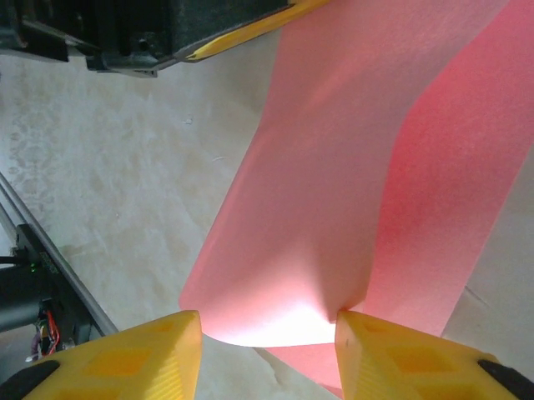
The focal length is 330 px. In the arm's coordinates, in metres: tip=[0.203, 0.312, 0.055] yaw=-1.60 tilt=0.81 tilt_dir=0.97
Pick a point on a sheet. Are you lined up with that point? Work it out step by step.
Sheet: at (334, 167)
Where the gripper would land if lowered vertically: (342, 291)
Gap right in the image: about -0.004 m
Gap up in the image: about 0.047 m
Image right, in the arm's axes = (cos(yaw), sin(yaw)) = (cos(-1.60), sin(-1.60)) = (-0.029, -1.000)
Image up, in the arm's axes = (-sin(yaw), cos(yaw)) = (1.000, -0.029)
Move = gap right * image right + gap up * image up = -0.004 * (-0.029, -1.000) + 0.047 * (1.000, -0.029) = (0.047, 0.003) m
Goal = tip + move = (0.203, 0.312) + (0.047, 0.003) = (0.250, 0.315) m
Length of the move = sqrt(0.047^2 + 0.003^2) = 0.047 m
Lined up (within 0.02 m)? 0.047 >= 0.02, so no
